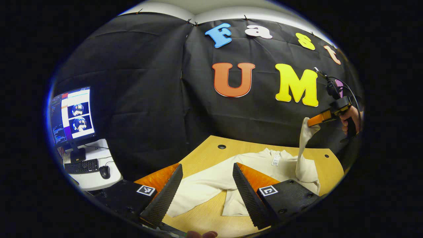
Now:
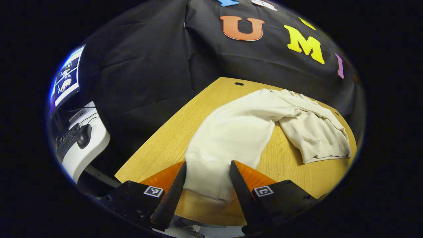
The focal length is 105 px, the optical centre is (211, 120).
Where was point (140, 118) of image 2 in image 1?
[143, 159]
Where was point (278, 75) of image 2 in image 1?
[263, 132]
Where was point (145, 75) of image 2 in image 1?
[148, 129]
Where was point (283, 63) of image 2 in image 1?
[269, 119]
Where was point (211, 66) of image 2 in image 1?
[203, 123]
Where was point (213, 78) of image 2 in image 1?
[204, 135]
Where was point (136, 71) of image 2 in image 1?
[141, 124]
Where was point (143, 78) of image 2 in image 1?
[146, 130]
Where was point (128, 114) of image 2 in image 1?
[134, 155]
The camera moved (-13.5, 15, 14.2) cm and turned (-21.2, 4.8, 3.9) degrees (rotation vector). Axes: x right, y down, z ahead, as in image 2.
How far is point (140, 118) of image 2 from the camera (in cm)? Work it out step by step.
Match in image 1: (143, 159)
Lens distortion: too large to triangulate
Depth ~ 54.8 cm
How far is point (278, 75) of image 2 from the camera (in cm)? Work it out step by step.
Match in image 1: (263, 132)
Lens distortion: too large to triangulate
Depth ~ 52.2 cm
